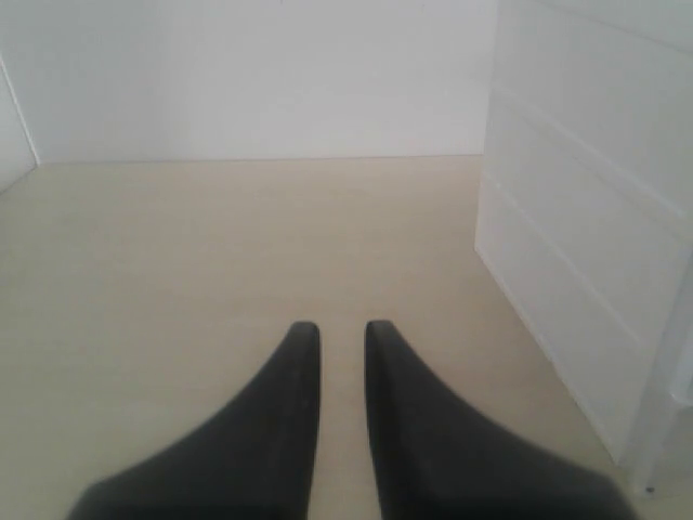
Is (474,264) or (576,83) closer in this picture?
(576,83)

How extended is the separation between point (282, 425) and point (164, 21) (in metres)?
0.49

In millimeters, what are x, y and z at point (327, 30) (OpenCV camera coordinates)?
(-15, -186, 486)

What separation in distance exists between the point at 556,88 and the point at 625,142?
57 mm

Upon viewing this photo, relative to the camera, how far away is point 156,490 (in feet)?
0.18

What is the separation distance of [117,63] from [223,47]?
0.336 ft

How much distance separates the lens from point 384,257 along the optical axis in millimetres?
379

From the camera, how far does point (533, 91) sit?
0.27m

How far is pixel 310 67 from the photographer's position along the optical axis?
19.79 inches

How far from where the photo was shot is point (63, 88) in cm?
51.8

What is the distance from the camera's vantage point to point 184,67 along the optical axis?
506 millimetres

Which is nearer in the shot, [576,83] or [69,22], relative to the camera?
[576,83]

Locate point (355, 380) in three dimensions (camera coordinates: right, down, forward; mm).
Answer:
(6, 75, 278)

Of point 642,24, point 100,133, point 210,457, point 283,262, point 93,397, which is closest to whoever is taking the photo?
point 210,457

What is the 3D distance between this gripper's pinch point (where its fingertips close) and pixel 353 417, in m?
0.15

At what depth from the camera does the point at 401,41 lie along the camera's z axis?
19.27 inches

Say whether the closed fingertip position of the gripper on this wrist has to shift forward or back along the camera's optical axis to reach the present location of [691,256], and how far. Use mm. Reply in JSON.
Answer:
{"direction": "forward", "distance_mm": 60}

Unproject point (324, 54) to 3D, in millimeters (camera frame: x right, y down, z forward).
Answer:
(-19, -168, 497)

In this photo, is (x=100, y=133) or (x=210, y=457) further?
(x=100, y=133)

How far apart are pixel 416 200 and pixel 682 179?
279mm

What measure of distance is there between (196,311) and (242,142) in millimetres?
254

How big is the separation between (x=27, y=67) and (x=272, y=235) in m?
0.31

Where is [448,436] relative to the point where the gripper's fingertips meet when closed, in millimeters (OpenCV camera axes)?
(12, -6, -50)

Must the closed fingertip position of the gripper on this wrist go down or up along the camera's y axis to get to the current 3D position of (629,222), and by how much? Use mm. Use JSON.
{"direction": "up", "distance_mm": 37}

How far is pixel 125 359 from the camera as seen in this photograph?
298 mm

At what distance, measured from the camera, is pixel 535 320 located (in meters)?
0.30

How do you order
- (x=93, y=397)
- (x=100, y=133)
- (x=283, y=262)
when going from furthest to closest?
(x=100, y=133), (x=283, y=262), (x=93, y=397)
